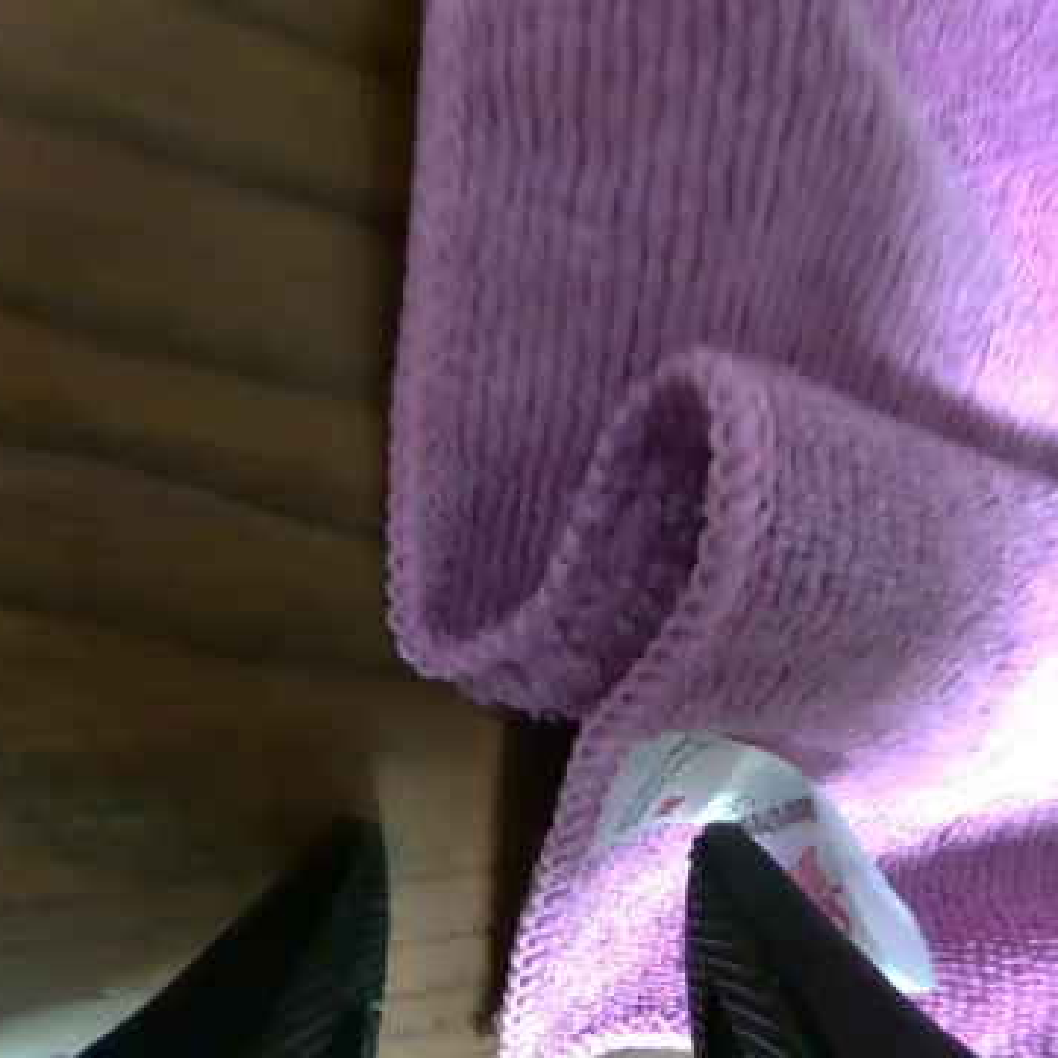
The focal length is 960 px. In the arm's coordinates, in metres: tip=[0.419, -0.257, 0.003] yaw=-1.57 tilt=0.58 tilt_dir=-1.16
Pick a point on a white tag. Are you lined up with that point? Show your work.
White tag: at (692, 780)
Spot straight below the gripper: (518, 867)
Offset right in the picture: about 0.013 m
Offset up in the picture: about 0.011 m
Picture right, in the arm's axes = (cos(yaw), sin(yaw)) = (cos(-1.57), sin(-1.57)) = (0.001, -1.000)
Picture up, in the arm's axes = (-sin(yaw), cos(yaw)) = (1.000, 0.001)
Move = offset right * picture right + offset up * picture up = 0.013 * (0.001, -1.000) + 0.011 * (1.000, 0.001) = (0.011, -0.013) m
Target = tip + move = (0.419, -0.257) + (0.011, -0.013) = (0.430, -0.270) m
Distance to move = sqrt(0.011^2 + (-0.013)^2) = 0.017 m
Lined up (within 0.02 m)? 0.017 < 0.02, so yes
